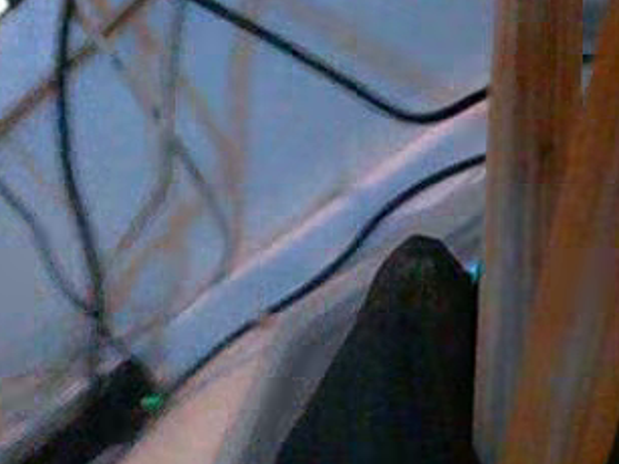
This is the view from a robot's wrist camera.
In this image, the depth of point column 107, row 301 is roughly 55cm.
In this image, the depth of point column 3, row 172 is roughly 52cm.
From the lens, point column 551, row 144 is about 7cm away.
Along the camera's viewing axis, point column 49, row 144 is 50cm out.
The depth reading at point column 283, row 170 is 50cm.
